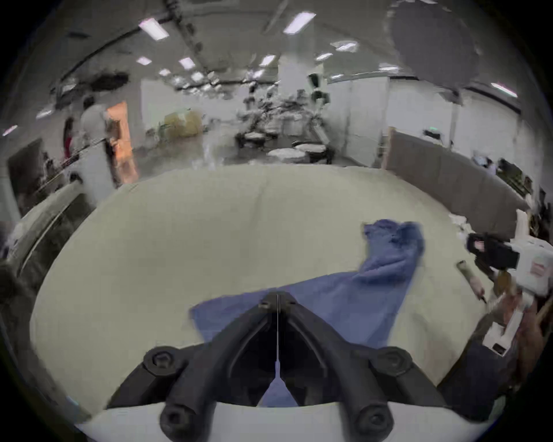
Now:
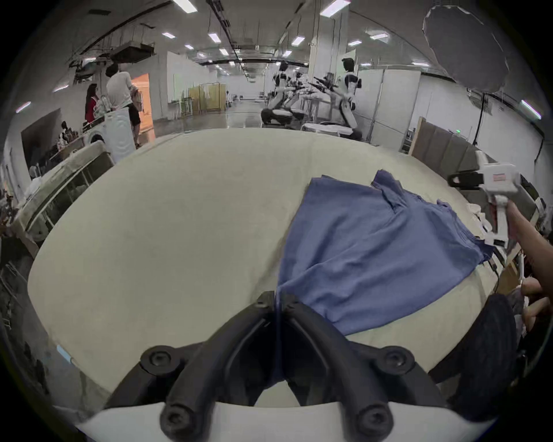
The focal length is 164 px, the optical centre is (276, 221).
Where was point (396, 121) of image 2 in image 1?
[368, 130]
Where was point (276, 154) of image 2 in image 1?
[222, 207]
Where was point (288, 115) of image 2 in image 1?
[260, 138]
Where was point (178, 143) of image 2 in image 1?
[138, 194]
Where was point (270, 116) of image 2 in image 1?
[244, 140]
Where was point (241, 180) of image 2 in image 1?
[178, 253]
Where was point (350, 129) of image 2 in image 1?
[322, 146]
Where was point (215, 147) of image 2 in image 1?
[168, 201]
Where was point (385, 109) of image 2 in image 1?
[357, 120]
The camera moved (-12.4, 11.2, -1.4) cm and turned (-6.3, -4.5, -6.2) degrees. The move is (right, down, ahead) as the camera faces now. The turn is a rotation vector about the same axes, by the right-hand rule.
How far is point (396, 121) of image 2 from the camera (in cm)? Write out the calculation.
Same point in image 1: (368, 130)
Lens distortion: too large to triangulate
Depth by eye ~ 203.4 cm
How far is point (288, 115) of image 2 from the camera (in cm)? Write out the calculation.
Same point in image 1: (260, 138)
Lens distortion: too large to triangulate
Depth by eye ~ 316.0 cm
